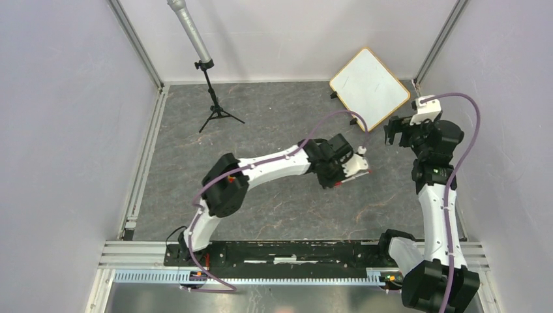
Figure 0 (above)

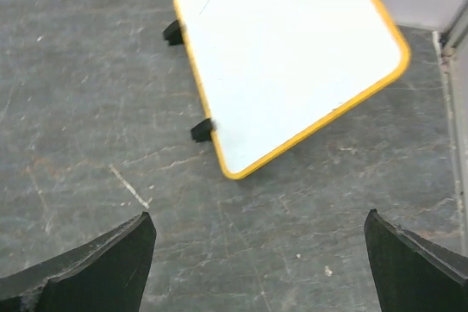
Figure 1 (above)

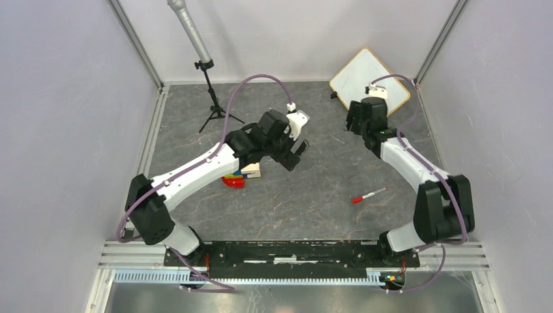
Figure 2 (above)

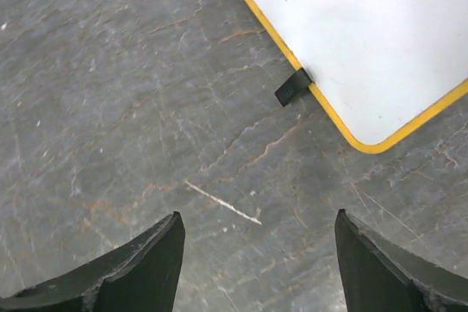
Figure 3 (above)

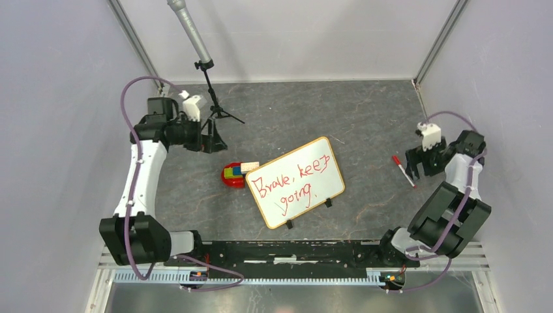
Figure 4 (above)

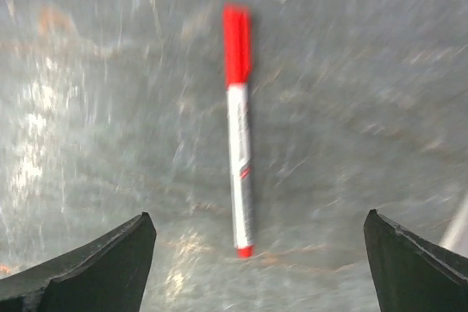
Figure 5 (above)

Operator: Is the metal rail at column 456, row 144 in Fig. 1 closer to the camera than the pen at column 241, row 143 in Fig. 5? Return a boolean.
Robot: False
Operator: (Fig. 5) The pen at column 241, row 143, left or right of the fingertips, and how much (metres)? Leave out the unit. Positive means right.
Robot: -0.011
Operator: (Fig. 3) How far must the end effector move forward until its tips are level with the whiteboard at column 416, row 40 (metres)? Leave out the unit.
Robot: 0.112
